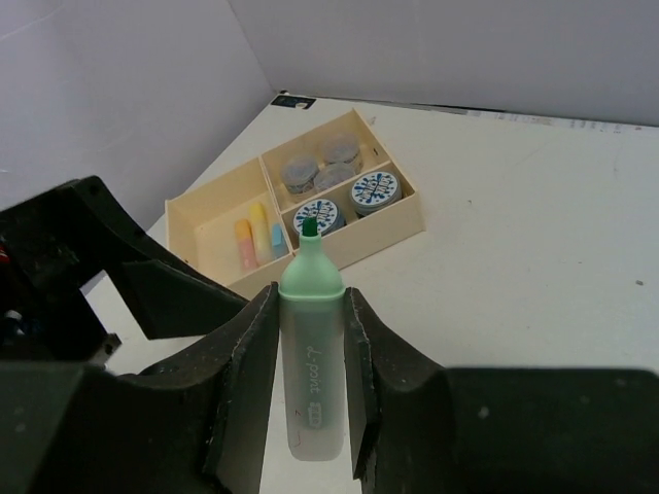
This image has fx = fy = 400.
**Pixel (44,137) is how far from pixel (193,205)? Answer in centimetres.**
About 23.8cm.

**Pixel (614,293) is how far from pixel (319,19)? Answer in centimetres.**
About 61.1cm.

**Pixel (522,91) is how far from pixel (582,356)? Answer in centimetres.**
About 40.6cm.

**What depth does the camera see pixel (522,91) at? Answer in centimetres.**
The camera is 59.7cm from pixel (522,91).

**I'd like the distance from the camera to pixel (582,356). Answer in centimetres.**
38.2cm or so.

**I'd like the distance from the camera to pixel (237,329). Answer in centimetres.**
It's roughly 10.1cm from the lens.

**Which one's nearer, pixel (319,19) or pixel (614,293)?**
I'd say pixel (614,293).

**What is the distance between the camera and pixel (44,137)? Answer in centimetres.**
Roughly 60.6cm.

